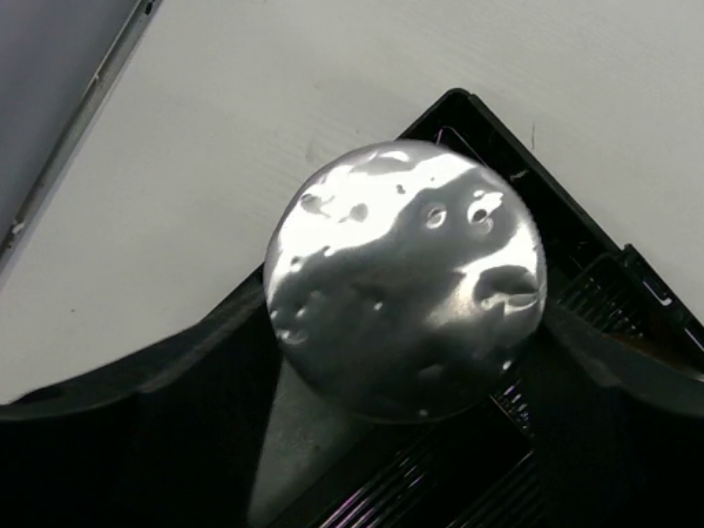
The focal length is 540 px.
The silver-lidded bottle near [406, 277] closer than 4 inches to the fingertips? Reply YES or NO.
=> YES.
